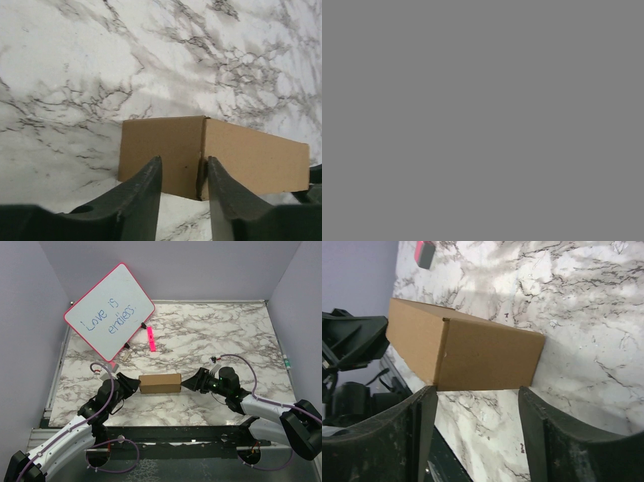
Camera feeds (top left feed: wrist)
How much approach distance remains between the fingertips and the box near column 236, row 156? Answer: around 1.6 cm
My fingers vs the box near column 236, row 156: how far apart, left to right? Answer: 3.6 cm right
